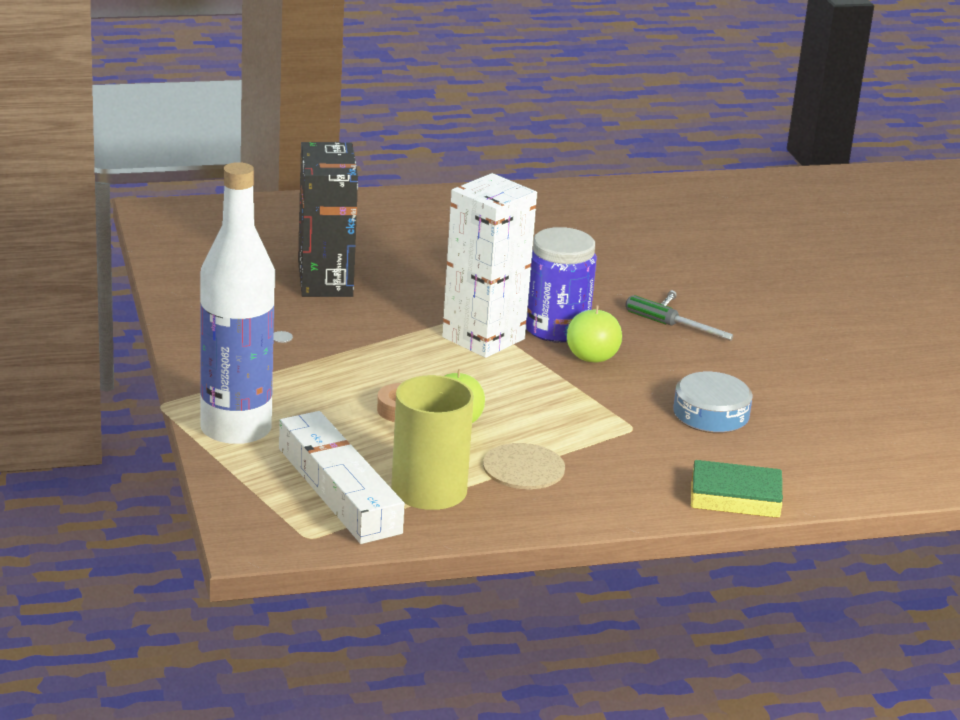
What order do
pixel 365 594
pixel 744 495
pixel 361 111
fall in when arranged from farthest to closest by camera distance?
pixel 361 111
pixel 365 594
pixel 744 495

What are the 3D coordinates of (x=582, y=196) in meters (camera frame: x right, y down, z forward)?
(0.139, -0.221, 2.865)

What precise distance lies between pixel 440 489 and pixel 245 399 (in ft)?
0.78

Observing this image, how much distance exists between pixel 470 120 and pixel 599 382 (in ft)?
9.81

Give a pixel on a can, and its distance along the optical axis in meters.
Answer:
(712,402), 2.320 meters

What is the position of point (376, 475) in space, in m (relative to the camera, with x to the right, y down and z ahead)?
(-0.104, 0.117, 2.138)

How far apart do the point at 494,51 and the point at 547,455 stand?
3.64 meters

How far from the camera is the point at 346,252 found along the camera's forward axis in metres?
2.53

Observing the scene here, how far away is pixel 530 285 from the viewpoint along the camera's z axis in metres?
2.48

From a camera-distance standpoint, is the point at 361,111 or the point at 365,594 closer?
the point at 365,594

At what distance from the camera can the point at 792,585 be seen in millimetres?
3609

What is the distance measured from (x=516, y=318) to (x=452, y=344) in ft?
0.27

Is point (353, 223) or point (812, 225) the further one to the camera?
point (812, 225)

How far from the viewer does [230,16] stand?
19.307 feet

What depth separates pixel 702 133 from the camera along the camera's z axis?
5357 mm

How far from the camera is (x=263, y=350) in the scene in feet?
7.25

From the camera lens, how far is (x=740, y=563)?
11.999 feet

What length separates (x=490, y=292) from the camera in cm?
240.6
